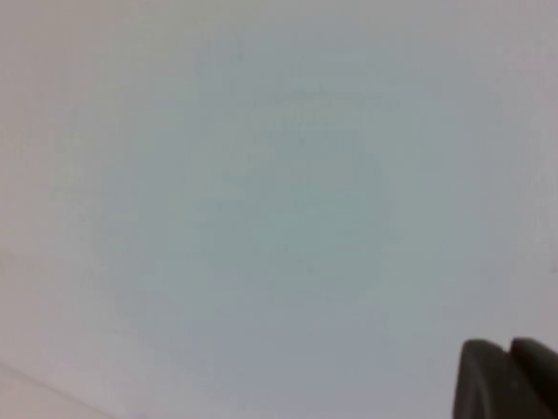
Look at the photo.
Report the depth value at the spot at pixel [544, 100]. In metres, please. Maybe 0.343 metres.
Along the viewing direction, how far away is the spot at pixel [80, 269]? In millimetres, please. It's about 659 millimetres away.
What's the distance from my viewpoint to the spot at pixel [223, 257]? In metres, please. Looks like 0.529 metres.
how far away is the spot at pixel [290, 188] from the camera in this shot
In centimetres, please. Estimated at 46.9 centimetres.
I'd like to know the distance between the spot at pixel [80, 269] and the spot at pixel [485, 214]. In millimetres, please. Close to 465 millimetres.
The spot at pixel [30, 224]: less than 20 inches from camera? No
